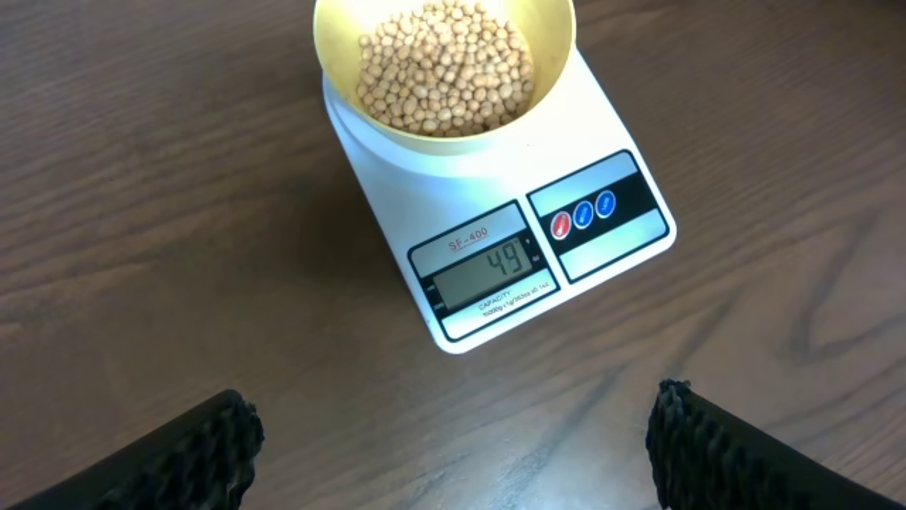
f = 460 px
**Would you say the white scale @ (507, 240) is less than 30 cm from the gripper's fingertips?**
Yes.

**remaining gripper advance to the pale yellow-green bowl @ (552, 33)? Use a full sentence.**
Counting only the direction the gripper points, the pale yellow-green bowl @ (552, 33) is ahead of the jaw tips by 17.7 cm.

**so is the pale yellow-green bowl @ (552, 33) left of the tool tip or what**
No.

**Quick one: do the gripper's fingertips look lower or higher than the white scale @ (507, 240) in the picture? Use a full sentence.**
In the picture, the gripper's fingertips appear lower than the white scale @ (507, 240).

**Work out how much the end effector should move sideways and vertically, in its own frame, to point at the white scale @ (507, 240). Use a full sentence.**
The in-plane displacement from the gripper axis to the white scale @ (507, 240) amounts to 2.8 cm to the right and 3.1 cm down.

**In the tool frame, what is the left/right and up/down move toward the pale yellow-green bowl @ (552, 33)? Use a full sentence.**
The sideways and vertical offset from the gripper's axis to the pale yellow-green bowl @ (552, 33) is 4.7 cm to the right and 7.1 cm up.

